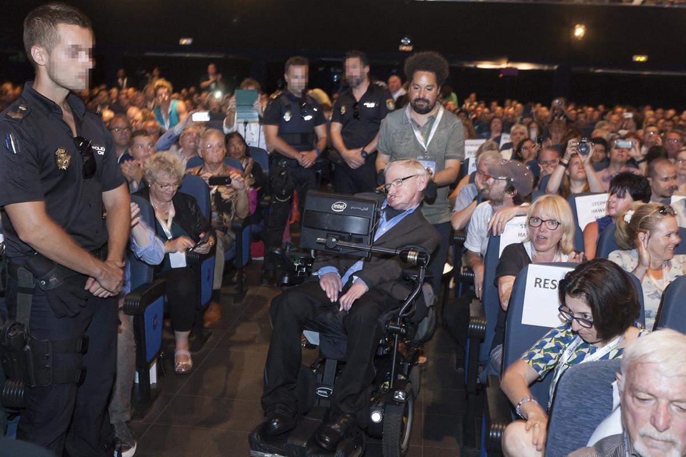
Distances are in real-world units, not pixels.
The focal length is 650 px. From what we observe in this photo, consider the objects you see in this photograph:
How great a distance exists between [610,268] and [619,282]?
53mm

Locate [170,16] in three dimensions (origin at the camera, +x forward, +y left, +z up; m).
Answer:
(14.87, 3.97, 4.88)

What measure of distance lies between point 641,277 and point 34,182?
8.09 ft

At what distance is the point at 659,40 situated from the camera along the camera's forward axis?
51.9 ft

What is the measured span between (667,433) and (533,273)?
3.47 feet

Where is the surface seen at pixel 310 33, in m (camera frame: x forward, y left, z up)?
(15.44, 0.77, 4.64)

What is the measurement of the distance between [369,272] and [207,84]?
8.49 m

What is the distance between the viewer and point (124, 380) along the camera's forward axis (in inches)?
119

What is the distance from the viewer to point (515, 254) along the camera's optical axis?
2.94 m

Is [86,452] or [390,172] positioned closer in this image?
[86,452]

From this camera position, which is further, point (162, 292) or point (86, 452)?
point (162, 292)

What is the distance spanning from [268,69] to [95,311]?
1504 cm

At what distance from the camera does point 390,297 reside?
9.45 feet

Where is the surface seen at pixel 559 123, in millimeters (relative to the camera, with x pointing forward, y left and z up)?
(7172, -2404, 1162)

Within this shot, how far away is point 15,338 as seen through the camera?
6.83 ft

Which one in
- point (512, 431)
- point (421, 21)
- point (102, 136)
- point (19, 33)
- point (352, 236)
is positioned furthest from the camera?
point (421, 21)

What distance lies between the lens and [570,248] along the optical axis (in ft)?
9.78

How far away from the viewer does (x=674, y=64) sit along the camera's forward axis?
16.2m

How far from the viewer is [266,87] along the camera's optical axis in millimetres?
16703

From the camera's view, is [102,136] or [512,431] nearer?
[512,431]

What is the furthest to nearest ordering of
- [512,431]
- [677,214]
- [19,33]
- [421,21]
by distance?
[421,21] → [19,33] → [677,214] → [512,431]

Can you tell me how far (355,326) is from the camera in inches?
108

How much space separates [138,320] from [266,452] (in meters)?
0.93
